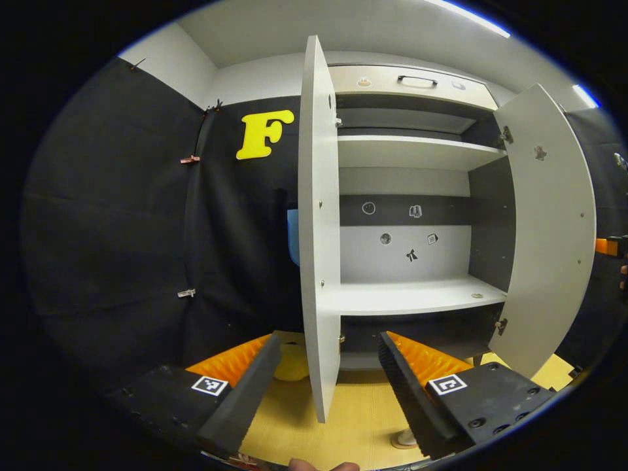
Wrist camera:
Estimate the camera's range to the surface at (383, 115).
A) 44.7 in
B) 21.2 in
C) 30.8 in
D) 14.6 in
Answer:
B) 21.2 in
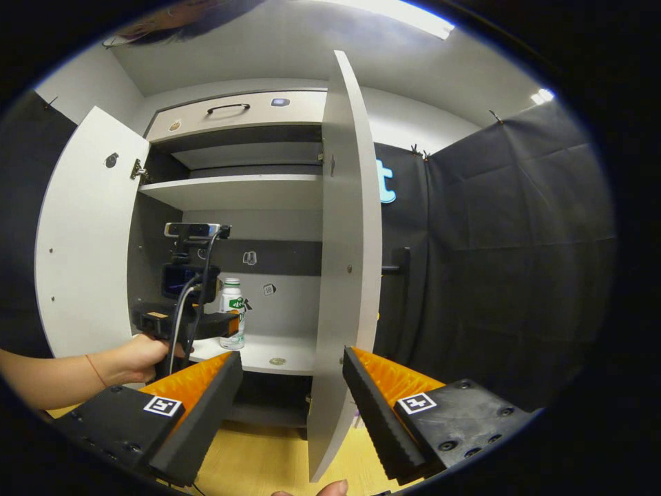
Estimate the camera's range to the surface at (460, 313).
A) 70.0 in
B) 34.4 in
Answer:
B) 34.4 in
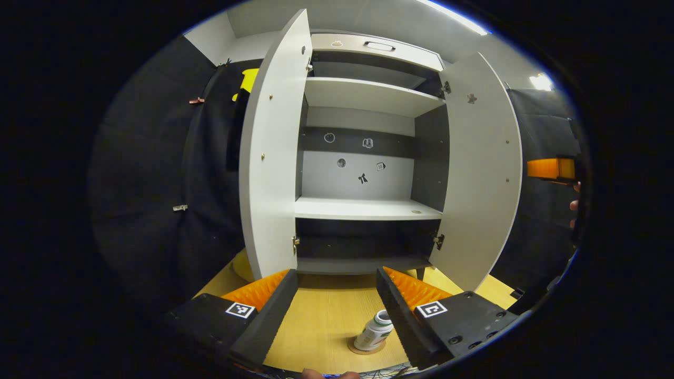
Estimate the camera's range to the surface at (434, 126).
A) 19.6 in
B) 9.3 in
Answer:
A) 19.6 in
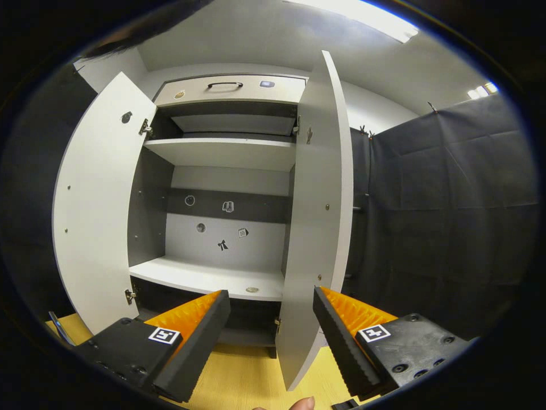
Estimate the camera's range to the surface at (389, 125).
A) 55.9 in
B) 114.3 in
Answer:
A) 55.9 in
